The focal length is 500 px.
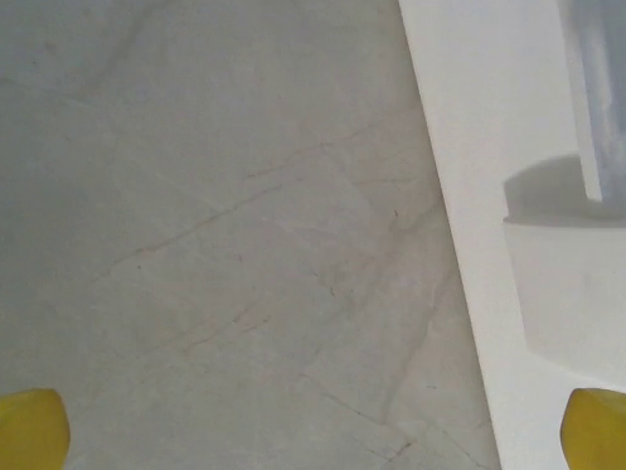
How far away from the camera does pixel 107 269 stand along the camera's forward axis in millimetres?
133

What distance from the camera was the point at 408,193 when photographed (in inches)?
7.20

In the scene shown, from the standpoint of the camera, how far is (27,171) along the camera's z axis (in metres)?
0.123

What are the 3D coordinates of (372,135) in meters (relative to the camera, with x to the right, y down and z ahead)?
(0.021, -0.035, 0.174)

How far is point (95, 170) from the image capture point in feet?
0.429

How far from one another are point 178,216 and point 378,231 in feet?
0.235

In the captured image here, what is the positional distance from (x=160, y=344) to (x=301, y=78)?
0.305 feet

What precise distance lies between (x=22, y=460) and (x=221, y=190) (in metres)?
0.087

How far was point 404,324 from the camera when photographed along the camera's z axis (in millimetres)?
185

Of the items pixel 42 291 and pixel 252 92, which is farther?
pixel 252 92

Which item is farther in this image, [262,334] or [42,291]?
[262,334]

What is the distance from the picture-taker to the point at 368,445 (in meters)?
0.179

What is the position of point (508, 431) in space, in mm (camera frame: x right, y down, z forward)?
(78, 79, 198)

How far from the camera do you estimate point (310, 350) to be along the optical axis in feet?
0.543

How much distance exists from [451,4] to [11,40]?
4.93 inches

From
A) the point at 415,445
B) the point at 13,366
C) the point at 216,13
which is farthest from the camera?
the point at 415,445

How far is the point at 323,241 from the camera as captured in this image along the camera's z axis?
16.6 centimetres

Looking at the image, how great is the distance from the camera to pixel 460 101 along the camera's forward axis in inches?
6.48

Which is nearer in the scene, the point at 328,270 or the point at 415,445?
the point at 328,270

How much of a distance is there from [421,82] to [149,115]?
3.79 inches

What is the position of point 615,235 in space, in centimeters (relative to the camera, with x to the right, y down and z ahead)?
(7.4, 0.0, 12.1)

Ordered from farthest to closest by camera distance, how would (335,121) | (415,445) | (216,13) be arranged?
1. (415,445)
2. (335,121)
3. (216,13)

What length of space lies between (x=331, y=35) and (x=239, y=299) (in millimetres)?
92
